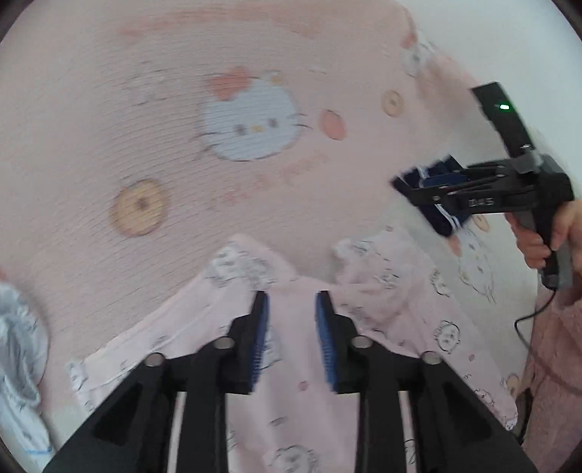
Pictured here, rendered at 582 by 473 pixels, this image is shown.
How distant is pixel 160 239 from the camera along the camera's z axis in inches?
8.54

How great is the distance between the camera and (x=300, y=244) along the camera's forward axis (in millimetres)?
258

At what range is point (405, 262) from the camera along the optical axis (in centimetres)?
26.3

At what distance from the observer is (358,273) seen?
24.4 centimetres

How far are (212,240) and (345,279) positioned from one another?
14.7 centimetres

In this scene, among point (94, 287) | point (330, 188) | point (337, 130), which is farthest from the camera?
point (337, 130)

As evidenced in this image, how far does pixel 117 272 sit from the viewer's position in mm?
190

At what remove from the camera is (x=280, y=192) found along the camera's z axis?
0.971ft

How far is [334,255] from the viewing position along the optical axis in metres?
0.256

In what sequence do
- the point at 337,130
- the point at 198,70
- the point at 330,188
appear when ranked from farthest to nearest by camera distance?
the point at 337,130
the point at 330,188
the point at 198,70

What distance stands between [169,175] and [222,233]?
0.091m

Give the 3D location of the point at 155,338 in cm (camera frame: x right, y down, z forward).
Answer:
(-12.1, 9.1, 16.9)

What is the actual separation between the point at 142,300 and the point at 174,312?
0.039m

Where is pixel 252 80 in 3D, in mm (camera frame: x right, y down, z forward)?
(-55, -222, 276)

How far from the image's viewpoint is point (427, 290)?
0.794ft

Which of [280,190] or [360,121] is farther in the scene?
[360,121]

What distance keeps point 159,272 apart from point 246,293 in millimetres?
92

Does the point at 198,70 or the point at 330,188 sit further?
the point at 330,188

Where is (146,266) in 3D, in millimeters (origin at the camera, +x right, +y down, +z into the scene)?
(-147, 31, 203)

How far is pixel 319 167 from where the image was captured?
0.340 m

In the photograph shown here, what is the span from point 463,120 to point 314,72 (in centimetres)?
40.1

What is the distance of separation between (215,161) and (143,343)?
21.4 centimetres

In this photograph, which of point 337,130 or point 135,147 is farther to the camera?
point 337,130
